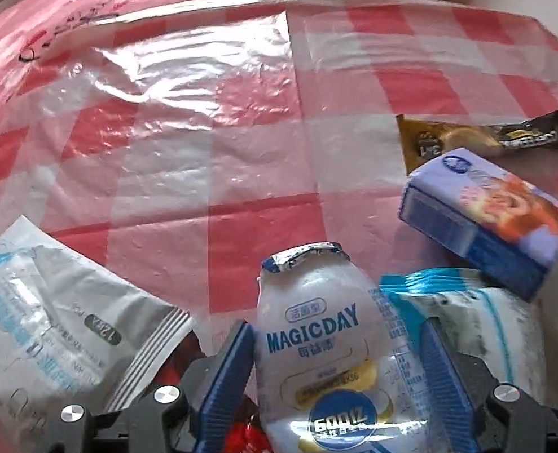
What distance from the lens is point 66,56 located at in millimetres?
281

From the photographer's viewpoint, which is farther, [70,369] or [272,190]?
[272,190]

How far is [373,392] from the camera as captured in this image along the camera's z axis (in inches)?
3.81

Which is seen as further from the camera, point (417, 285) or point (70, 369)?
point (417, 285)

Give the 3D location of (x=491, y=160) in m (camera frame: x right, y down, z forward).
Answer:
(0.127, -0.042, 0.180)

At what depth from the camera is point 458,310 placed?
0.11 metres

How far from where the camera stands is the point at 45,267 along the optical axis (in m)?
0.13

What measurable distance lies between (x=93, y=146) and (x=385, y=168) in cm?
18.8

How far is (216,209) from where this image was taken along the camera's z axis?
17.4cm

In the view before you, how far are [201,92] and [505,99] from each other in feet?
0.74

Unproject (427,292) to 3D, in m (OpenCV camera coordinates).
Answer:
(0.054, 0.024, 0.117)

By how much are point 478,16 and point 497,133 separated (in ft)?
0.67

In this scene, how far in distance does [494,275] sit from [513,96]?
0.18m

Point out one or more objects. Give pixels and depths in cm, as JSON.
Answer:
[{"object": "purple box", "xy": [484, 215], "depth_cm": 12.0}, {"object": "dark snack wrapper", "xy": [490, 136], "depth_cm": 17.5}, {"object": "crushed white MAGICDAY bottle", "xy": [326, 378], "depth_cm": 10.1}, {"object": "red-and-white checked plastic cloth", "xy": [241, 153], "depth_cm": 19.2}]

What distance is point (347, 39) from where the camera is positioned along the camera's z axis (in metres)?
0.25

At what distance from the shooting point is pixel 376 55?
9.41 inches

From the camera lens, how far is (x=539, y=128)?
17.7 cm

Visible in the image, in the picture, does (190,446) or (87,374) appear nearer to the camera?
(190,446)
